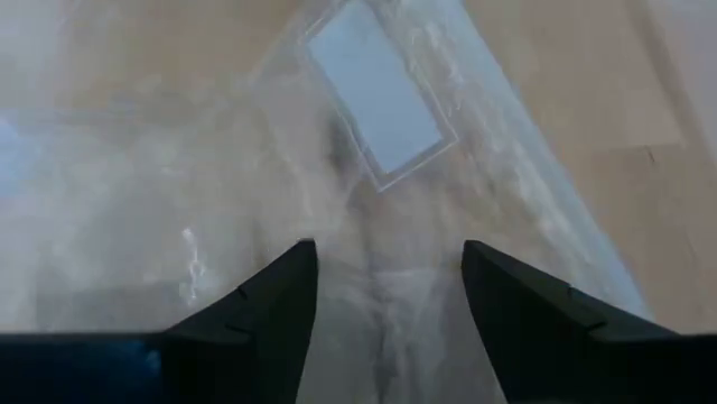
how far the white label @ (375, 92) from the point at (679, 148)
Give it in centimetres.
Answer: 11.3
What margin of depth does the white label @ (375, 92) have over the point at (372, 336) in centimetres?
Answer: 2.7
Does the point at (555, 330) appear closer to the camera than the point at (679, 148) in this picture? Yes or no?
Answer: Yes.
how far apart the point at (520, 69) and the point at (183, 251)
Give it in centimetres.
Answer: 13.7
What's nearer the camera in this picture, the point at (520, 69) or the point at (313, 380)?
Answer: point at (313, 380)
